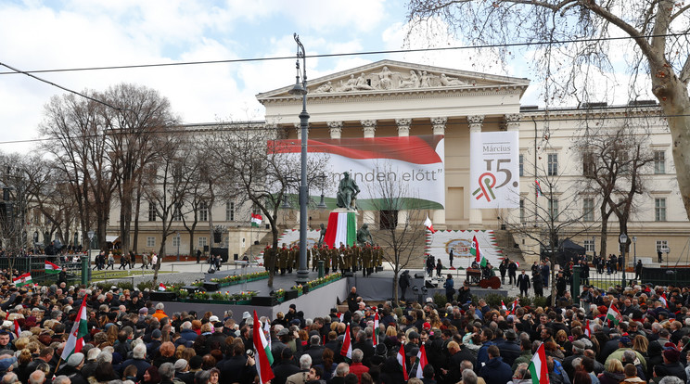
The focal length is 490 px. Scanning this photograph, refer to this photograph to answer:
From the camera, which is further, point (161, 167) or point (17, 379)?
point (161, 167)

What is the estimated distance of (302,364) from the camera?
6066 mm

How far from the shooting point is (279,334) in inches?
307

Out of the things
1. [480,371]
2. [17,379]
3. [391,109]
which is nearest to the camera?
[17,379]

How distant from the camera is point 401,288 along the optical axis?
67.3 ft

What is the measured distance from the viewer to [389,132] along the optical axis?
52656mm

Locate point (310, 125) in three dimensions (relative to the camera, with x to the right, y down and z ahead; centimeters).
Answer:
(-372, -709, 5234)

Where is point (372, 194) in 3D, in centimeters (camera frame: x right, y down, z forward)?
(236, 20, 4225)

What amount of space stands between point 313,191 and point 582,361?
35.9m

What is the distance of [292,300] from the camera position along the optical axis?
1362 cm

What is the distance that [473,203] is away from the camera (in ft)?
128

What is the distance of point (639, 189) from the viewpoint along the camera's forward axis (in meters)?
38.8

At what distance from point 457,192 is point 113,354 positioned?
4699cm

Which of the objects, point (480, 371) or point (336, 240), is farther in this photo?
point (336, 240)

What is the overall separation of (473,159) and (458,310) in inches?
1191

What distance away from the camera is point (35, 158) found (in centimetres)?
5381

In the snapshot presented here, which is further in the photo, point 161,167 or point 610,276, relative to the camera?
point 161,167

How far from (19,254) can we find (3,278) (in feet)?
47.6

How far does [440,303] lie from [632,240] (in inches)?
1297

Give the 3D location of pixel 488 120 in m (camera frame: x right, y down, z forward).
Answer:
(14.18, -7.11, 48.47)

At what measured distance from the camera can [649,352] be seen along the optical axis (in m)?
6.88

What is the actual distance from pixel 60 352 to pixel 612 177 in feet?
126

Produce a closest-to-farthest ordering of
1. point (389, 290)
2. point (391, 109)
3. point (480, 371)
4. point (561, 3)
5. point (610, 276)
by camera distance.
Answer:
1. point (480, 371)
2. point (561, 3)
3. point (389, 290)
4. point (610, 276)
5. point (391, 109)
